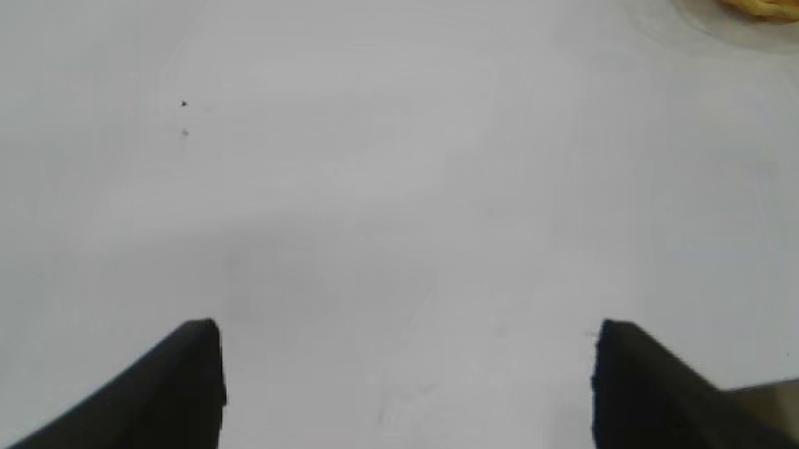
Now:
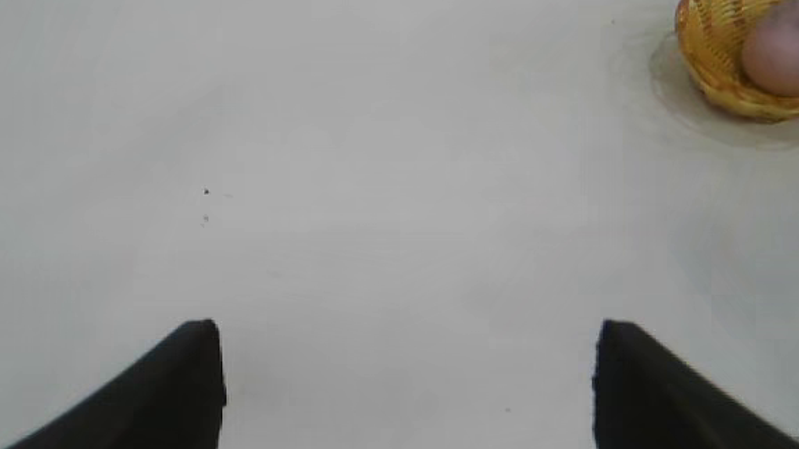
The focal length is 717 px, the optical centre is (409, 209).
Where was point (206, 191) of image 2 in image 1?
[183, 103]
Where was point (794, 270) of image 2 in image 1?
[797, 184]
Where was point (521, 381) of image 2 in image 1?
[518, 302]
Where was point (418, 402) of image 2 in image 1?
[414, 324]
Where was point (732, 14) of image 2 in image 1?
out of view
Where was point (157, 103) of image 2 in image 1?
[125, 1]
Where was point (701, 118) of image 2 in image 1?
[710, 18]
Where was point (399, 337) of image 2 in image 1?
[393, 257]
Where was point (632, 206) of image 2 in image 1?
[635, 116]
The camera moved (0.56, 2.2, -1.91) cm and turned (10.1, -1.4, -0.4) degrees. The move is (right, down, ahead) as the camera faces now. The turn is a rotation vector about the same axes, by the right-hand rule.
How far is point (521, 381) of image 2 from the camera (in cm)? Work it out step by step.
Same point in image 1: (518, 302)
Lens distortion: small
With the camera's turn undone = (518, 302) rotated by (-10.1, 1.4, 0.4) degrees = (540, 436)
Shift in y = 436 - 381 = 55 px
Pixels from centre = 436 - 209 = 227 px
Depth = (focal length * move down - pixels from centre * move ahead) / shift = (717 * 2.2 - 227 * (-1.91)) / 55 = (1577.4 - (-433.57)) / 55 = 2010.97 / 55 = 36.6 cm
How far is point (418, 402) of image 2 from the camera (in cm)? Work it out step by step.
Same point in image 1: (414, 324)
Lens distortion: small
With the camera's turn undone = (414, 324) rotated by (-10.1, 1.4, 0.4) degrees = (431, 459)
Shift in y = 459 - 402 = 57 px
Pixels from centre = 459 - 209 = 250 px
Depth = (focal length * move down - pixels from centre * move ahead) / shift = (717 * 2.2 - 250 * (-1.91)) / 57 = (1577.4 - (-477.5)) / 57 = 2054.9 / 57 = 36.1 cm
